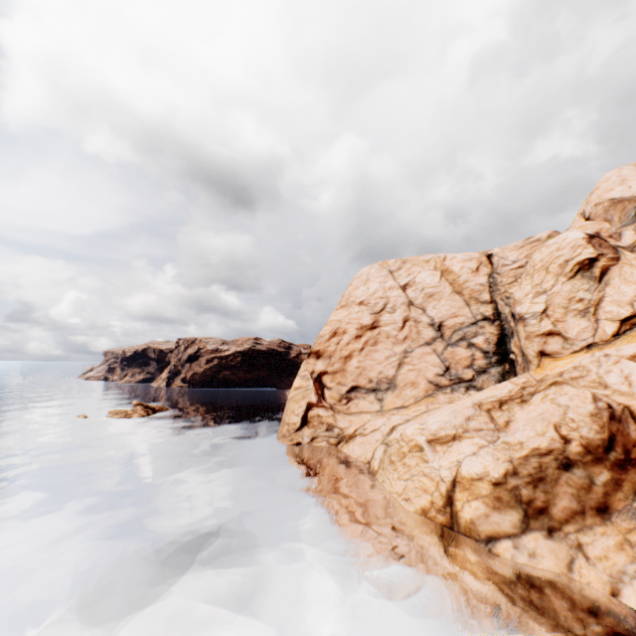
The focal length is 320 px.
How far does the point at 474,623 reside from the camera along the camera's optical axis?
12164mm

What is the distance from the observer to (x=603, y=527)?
1602cm

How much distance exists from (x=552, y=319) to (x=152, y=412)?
5673cm

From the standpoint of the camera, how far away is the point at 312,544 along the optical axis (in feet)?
56.1

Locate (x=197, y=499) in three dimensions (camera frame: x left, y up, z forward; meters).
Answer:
(8.42, -12.64, 22.17)

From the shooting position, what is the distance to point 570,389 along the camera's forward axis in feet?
69.7

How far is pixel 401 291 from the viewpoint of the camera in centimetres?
5156

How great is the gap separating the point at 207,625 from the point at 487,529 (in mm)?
14563

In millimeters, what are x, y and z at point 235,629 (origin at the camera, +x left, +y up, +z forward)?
(3058, -11481, 11719)

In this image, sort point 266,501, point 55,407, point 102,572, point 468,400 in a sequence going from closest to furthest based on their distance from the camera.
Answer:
point 102,572, point 266,501, point 468,400, point 55,407

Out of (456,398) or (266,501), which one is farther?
(456,398)

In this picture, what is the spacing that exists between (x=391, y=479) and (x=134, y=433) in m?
32.6

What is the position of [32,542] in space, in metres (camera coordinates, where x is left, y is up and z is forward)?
(15.13, -11.87, 16.84)

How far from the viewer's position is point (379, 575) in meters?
14.7

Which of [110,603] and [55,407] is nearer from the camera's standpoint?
[110,603]

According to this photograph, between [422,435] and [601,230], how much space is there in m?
40.3

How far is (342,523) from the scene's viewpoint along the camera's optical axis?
63.4 ft

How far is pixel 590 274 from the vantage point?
28.1m

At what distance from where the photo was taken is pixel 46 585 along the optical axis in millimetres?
13719

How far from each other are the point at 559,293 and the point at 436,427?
18531mm

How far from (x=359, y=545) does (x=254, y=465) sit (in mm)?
14536

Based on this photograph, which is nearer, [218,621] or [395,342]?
[218,621]

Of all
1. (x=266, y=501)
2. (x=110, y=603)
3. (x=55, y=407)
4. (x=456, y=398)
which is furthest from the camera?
(x=55, y=407)
